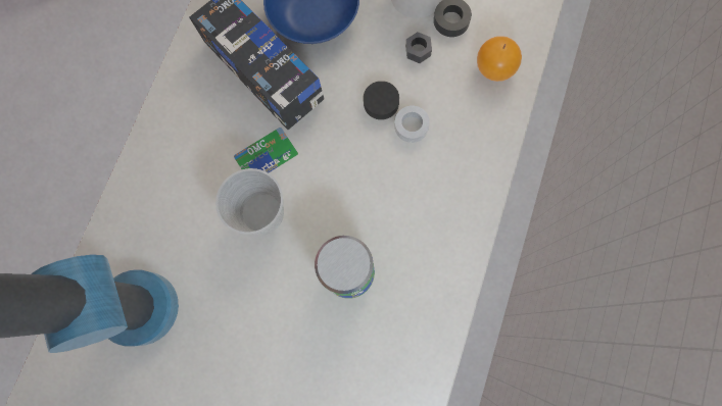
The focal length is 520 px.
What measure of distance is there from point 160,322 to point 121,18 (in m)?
1.424

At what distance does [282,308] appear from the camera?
749mm

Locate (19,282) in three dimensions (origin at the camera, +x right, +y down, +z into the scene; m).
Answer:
(-0.323, 0.075, 0.499)

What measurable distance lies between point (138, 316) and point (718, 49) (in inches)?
33.98

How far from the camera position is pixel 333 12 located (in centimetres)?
85.3

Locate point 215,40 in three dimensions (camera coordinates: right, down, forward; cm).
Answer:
(-21.3, -23.9, 77.3)

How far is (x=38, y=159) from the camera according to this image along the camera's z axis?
1.673m

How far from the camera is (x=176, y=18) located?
1772 millimetres

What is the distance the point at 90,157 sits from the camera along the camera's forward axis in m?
1.668

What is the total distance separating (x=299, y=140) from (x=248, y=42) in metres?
0.160

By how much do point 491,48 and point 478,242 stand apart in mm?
286

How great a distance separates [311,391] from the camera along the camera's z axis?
72.1 cm

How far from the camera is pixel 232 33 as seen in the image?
775mm

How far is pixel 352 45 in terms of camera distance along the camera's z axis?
842 millimetres

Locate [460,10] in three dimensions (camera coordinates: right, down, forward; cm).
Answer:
(15.9, -30.7, 83.5)

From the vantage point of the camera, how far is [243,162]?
2.633 ft
